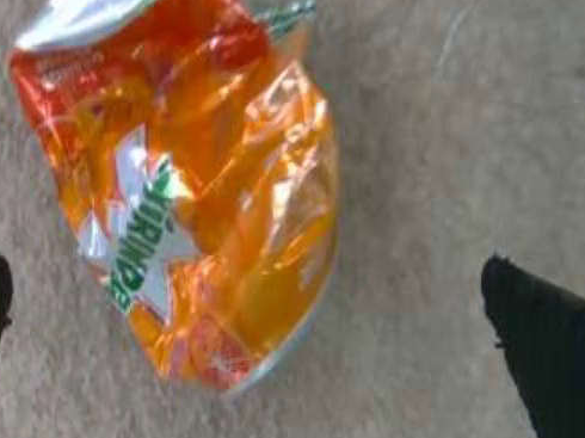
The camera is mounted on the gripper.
Prompt: What's the range from the camera to the point at (552, 152)?
Options: 16.7 cm | 7.7 cm | 11.3 cm | 24.6 cm
Response: 16.7 cm

Prompt: What's the depth to the point at (390, 85)?
Options: 17.3 cm | 9.2 cm | 32.5 cm | 4.9 cm
Response: 17.3 cm

Prompt: How far into the scene is the point at (549, 30), counting from the camera?
Options: 16.5 cm | 28.7 cm | 49.9 cm
Response: 16.5 cm

Prompt: How distant is the point at (42, 406) from the point at (549, 30)?
Options: 10.5 cm | 18.4 cm
Response: 18.4 cm

Prompt: Guess how far the point at (92, 431) is from the lens.
Options: 9.1 cm | 19.8 cm
Response: 19.8 cm

